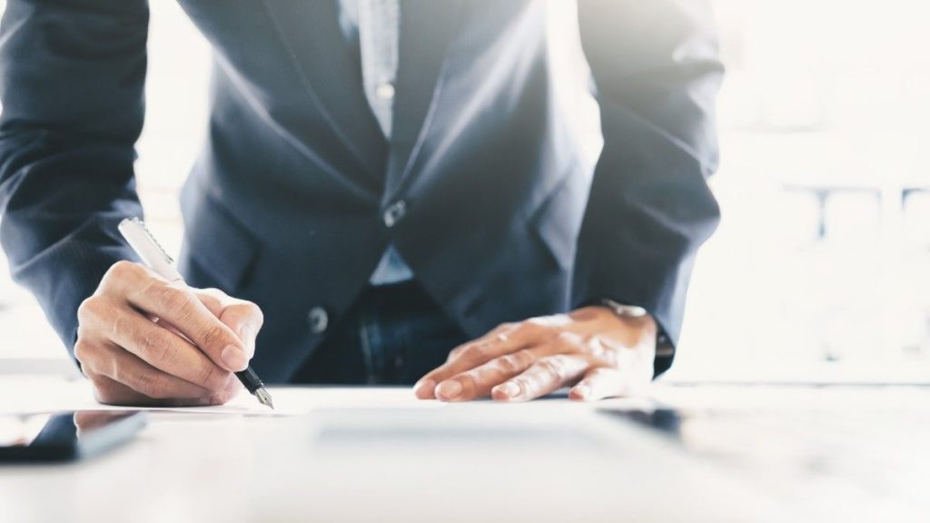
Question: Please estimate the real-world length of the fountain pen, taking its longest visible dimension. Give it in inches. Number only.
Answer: 5.2

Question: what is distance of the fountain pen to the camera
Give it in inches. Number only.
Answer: 25.6

